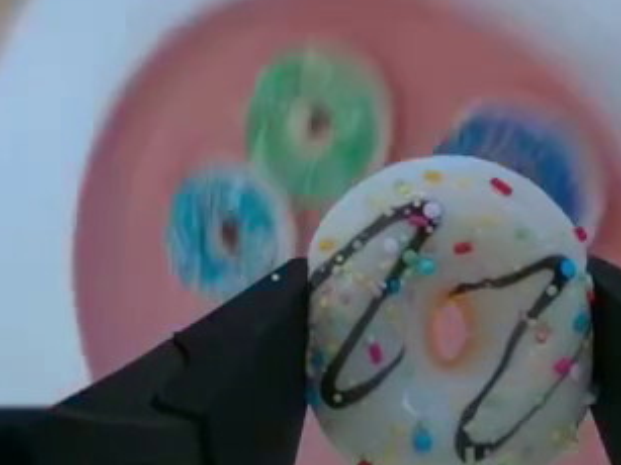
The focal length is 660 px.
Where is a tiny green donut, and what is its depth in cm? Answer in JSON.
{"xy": [318, 102], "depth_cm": 19.8}
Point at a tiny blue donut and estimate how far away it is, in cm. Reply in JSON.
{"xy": [229, 231], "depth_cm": 21.8}
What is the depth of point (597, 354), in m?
0.09
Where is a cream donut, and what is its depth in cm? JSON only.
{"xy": [450, 409], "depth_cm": 9.0}
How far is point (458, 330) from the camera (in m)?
0.09
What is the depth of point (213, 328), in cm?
7.7
